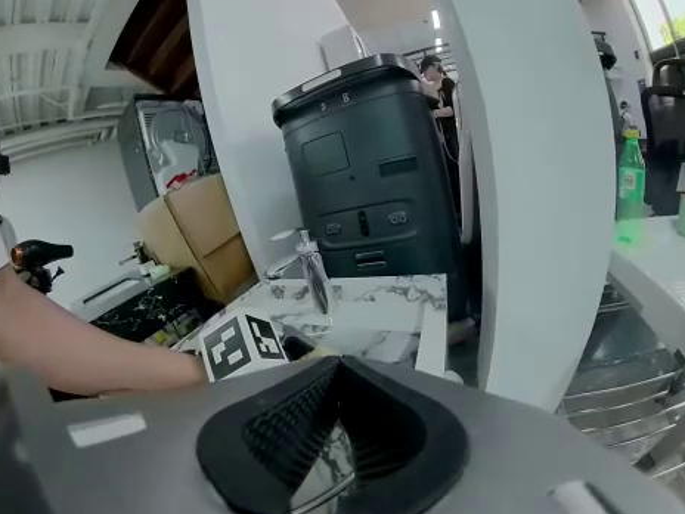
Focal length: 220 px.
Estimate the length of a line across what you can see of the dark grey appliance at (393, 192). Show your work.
Real span: about 51.5 cm
Opposite edges: (305, 219), (446, 177)
Span in pixels = sqrt((446 - 305)^2 + (219 - 177)^2) = 147 px
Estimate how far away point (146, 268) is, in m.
0.859
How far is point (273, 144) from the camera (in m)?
0.940
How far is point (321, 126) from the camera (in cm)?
66.3
